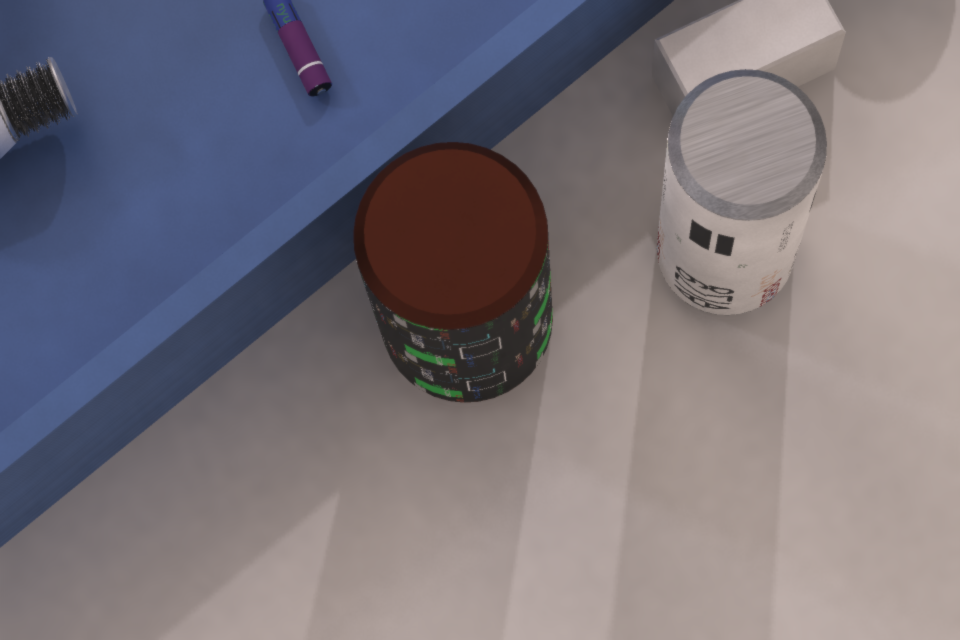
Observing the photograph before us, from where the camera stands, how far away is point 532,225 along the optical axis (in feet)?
2.624

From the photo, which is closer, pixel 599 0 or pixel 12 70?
pixel 599 0

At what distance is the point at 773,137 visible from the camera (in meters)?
0.791

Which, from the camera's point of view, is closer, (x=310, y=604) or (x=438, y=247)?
(x=438, y=247)

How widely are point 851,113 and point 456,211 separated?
206mm

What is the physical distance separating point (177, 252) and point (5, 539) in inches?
5.05

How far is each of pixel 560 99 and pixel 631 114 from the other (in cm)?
2.9

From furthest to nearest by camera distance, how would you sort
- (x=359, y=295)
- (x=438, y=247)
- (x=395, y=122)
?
1. (x=359, y=295)
2. (x=395, y=122)
3. (x=438, y=247)

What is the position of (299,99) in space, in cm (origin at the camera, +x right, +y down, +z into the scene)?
(-7.1, -8.7, 94.1)

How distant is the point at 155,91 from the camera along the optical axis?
3.099 feet

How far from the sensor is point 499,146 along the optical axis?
0.936 metres

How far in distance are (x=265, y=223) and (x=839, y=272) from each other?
0.739 feet

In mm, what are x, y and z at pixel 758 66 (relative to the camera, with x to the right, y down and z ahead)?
(105, -95, 895)

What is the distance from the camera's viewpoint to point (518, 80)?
89.0cm

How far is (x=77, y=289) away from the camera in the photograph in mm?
925

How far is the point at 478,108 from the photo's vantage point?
88.3 cm

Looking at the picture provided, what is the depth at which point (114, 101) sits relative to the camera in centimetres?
94.4
